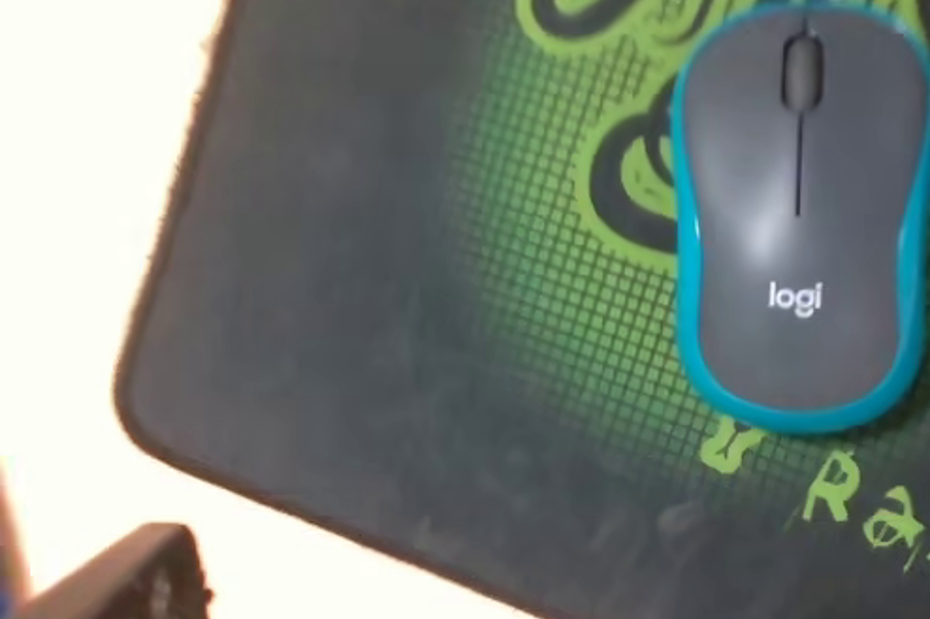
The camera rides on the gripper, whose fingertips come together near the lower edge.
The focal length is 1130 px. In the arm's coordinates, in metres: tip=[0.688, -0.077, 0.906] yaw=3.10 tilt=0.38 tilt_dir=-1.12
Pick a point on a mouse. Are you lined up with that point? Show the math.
Mouse: pixel (804, 108)
Going straight down, the gripper lands at: (729, 410)
Error right in the picture ≈ 0.016 m
Error up in the picture ≈ 0.067 m
Picture right, in the arm's axes = (cos(yaw), sin(yaw)) = (cos(3.10), sin(3.10)) = (-0.999, 0.042)
Picture up, in the arm's axes = (-sin(yaw), cos(yaw)) = (-0.042, -0.999)
Move = error right × picture right + error up × picture up = 0.016 × (-0.999, 0.042) + 0.067 × (-0.042, -0.999) = (-0.019, -0.066) m
Target = tip + move = (0.688, -0.077) + (-0.019, -0.066) = (0.669, -0.143) m
Length of the move = √((-0.019)² + (-0.066)²) = 0.069 m
Lined up (within 0.02 m)? 0.069 ≥ 0.02, so no
